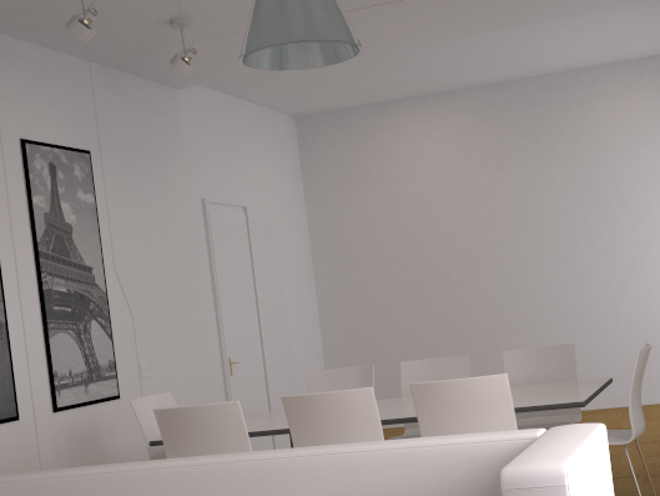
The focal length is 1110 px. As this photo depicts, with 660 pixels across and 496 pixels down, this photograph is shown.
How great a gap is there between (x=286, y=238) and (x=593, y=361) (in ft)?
11.3

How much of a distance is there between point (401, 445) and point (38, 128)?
4.86m

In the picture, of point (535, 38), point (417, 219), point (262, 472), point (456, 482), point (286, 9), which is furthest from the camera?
point (417, 219)

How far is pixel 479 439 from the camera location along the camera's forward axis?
3.41 meters

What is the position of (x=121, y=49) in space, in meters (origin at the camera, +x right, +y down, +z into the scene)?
(-1.45, -1.39, 8.07)

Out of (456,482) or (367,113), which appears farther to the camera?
(367,113)

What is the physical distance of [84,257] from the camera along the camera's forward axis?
7876mm

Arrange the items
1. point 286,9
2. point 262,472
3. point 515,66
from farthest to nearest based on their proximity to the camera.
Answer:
point 515,66 → point 286,9 → point 262,472

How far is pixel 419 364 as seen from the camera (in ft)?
23.9

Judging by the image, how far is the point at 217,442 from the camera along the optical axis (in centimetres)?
558

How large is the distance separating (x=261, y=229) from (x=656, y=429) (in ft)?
14.3

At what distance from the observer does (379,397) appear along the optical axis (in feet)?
39.3

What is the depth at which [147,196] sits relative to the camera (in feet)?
29.0

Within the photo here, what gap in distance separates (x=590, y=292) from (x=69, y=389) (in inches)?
227

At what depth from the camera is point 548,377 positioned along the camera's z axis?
22.7 ft

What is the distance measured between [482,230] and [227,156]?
2809 millimetres

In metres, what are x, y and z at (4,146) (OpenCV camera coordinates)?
(-2.04, -0.63, 7.27)

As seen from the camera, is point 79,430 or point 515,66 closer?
point 79,430

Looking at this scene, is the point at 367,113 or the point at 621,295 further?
the point at 367,113

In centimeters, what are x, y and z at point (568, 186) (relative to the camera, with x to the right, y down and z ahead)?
(246, -64, 1129)

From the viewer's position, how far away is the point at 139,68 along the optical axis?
8676 mm

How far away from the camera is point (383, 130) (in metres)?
12.0

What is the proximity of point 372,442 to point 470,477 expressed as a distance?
378mm
